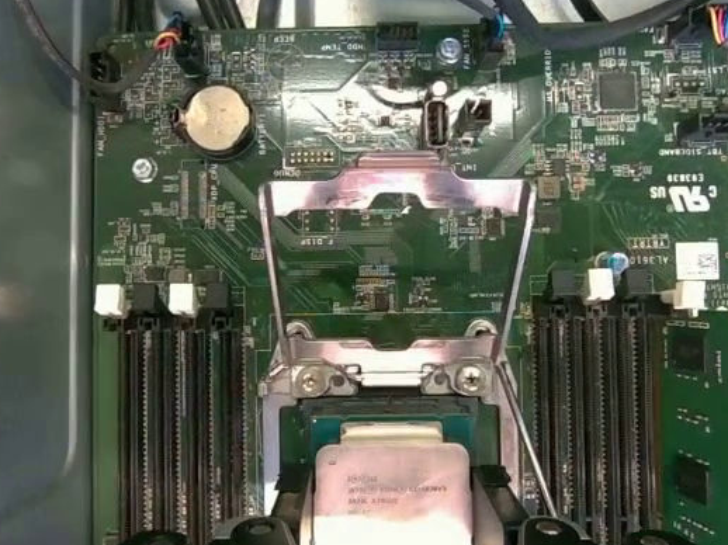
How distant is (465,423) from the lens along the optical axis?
0.16 meters

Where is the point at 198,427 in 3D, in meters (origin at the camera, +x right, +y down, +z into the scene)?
(-0.049, 0.046, 0.165)

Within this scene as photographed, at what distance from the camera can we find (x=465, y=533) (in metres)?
0.15

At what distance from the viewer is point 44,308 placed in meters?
0.15

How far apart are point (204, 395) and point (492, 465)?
0.279 ft

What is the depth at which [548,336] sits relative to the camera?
166mm

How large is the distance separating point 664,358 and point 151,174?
160 mm

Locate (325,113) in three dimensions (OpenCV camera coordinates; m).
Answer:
(-0.012, -0.049, 0.171)

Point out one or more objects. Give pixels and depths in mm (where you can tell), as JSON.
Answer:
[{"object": "cpu cover", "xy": [335, 191]}, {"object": "green module", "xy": [699, 417], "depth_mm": 146}]

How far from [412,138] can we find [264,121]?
46 millimetres

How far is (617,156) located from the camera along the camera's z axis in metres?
0.17

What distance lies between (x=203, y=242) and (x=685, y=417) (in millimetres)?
145

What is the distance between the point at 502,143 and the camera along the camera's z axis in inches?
6.72

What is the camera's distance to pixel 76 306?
16.3cm

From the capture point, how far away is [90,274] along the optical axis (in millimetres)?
169
